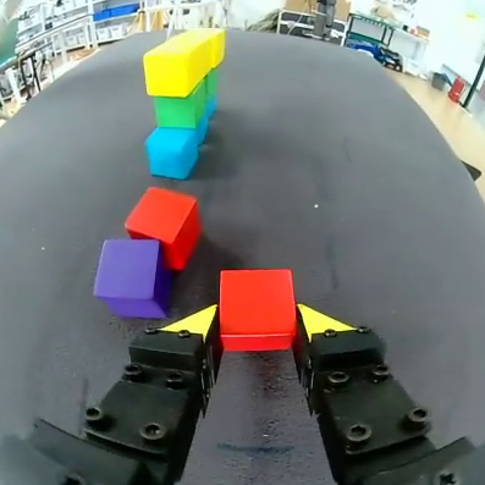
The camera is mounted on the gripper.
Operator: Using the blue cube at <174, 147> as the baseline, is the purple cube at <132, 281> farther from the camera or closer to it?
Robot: Closer
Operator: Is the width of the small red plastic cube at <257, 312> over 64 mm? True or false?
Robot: False
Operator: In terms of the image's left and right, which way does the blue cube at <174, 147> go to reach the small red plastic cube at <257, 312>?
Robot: Right
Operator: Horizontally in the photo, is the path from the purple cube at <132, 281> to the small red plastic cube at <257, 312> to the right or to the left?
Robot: Right
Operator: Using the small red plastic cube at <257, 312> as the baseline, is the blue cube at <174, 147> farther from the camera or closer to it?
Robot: Farther
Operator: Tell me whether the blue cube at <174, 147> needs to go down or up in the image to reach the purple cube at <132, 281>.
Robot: Down
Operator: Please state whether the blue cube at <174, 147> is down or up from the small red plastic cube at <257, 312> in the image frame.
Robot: Up
